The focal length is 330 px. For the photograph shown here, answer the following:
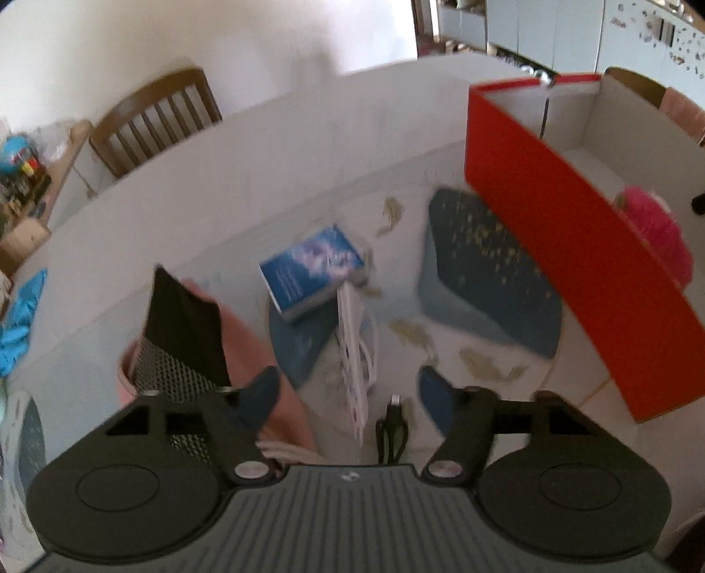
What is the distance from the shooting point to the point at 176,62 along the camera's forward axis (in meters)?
0.795

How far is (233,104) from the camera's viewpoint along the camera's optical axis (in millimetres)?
1013

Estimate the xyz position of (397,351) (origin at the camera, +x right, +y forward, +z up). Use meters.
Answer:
(0.035, 0.234, -0.042)

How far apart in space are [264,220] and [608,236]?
1.000 feet

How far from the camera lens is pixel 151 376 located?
16.8 cm

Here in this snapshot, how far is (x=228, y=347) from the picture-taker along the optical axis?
22.0 cm

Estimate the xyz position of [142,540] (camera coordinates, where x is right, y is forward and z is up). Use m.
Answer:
(-0.033, 0.034, -0.040)

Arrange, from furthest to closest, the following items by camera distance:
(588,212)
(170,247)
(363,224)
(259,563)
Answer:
(170,247), (363,224), (588,212), (259,563)

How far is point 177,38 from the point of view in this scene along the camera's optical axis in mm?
726

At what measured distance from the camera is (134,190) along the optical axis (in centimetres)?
43.8

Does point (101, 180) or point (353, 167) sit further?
point (101, 180)

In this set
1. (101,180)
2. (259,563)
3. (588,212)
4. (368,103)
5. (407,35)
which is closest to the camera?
(259,563)

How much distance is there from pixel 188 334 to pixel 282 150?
0.992ft

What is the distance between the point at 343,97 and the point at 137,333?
43.1cm

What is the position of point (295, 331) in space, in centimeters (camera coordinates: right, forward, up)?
(-4.2, 25.7, -3.0)

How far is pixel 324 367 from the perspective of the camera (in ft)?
0.780

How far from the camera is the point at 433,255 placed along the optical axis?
27.0 centimetres

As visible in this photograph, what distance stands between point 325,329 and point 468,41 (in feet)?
9.790

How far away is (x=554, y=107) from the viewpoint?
0.806 ft

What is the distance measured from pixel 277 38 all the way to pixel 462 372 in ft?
3.949

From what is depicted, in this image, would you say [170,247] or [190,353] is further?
[170,247]

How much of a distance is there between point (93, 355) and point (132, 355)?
0.473ft
